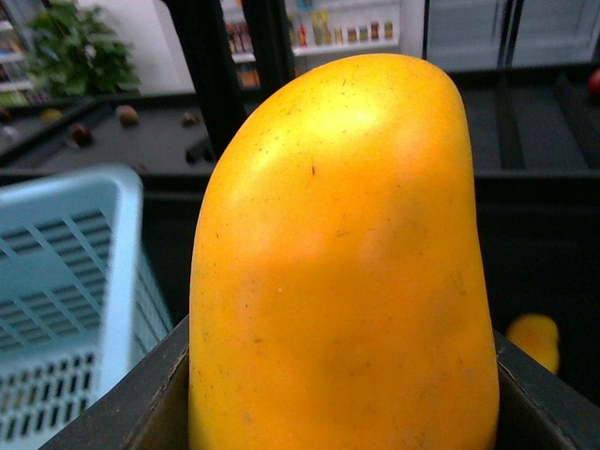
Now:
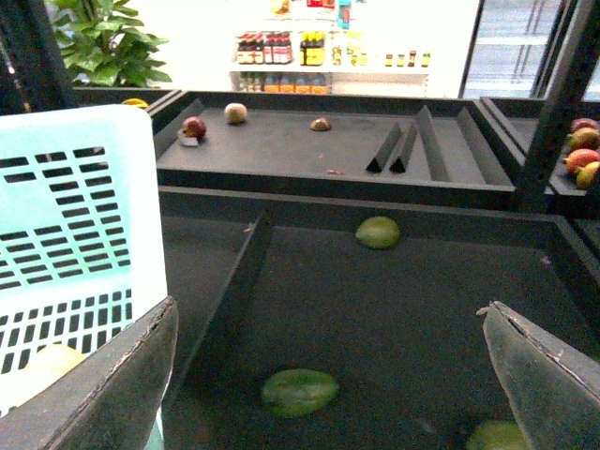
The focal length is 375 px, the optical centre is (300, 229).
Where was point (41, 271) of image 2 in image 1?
[66, 325]
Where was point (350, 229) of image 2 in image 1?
hidden
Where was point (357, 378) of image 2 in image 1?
hidden
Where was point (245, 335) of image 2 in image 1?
hidden
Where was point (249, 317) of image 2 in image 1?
hidden
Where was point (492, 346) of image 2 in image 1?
on the gripper
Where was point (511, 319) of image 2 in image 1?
on the gripper
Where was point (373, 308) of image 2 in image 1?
hidden
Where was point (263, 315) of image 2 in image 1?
hidden
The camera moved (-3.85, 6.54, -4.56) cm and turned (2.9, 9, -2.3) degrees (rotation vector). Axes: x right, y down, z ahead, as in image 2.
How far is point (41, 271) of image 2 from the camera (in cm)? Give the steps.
In image 1: (66, 325)
Lens distortion: small
Corrected for the turn = (66, 325) rotated by (-2.9, -9, 2.3) degrees = (-35, 347)
Parallax in x = -35 - 41 = -76 px
Pixels from centre = -35 - 300 = -335 px
Depth = (focal length · move right - pixels from centre · move ahead) / parallax = (375 · (-3.85) - (-335) · (-4.56)) / (-76) = (-1443.75 - 1527.6) / (-76) = -2971.35 / (-76) = 39.1 cm
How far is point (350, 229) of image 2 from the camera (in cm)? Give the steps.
In image 1: hidden, so can't triangulate
Depth ≈ 83.3 cm
